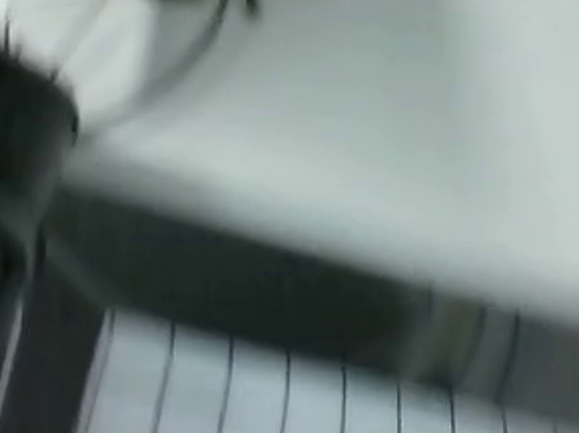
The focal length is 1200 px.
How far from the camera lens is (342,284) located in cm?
79.1

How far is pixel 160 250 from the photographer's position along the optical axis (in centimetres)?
76.4

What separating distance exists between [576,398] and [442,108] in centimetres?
22.8

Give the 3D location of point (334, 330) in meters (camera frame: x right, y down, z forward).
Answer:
(0.030, 0.076, 0.808)

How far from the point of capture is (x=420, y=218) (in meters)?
0.753

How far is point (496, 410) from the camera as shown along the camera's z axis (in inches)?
32.65

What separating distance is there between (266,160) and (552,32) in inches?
13.33

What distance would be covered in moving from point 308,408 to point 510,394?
16.2cm

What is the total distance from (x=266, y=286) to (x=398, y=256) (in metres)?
0.095

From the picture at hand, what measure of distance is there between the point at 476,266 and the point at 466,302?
0.188ft

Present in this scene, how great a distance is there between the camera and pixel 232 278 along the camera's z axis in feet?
2.554

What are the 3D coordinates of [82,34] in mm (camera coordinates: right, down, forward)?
(-130, -114, 753)

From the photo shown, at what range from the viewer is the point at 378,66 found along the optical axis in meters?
0.848

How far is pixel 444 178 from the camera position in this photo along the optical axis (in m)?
0.788

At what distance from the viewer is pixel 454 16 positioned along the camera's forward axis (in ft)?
3.058

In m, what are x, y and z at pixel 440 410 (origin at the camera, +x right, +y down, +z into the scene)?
(0.101, 0.130, 0.811)

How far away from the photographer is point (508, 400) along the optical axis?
0.840m

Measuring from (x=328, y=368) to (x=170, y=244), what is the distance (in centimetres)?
13.6
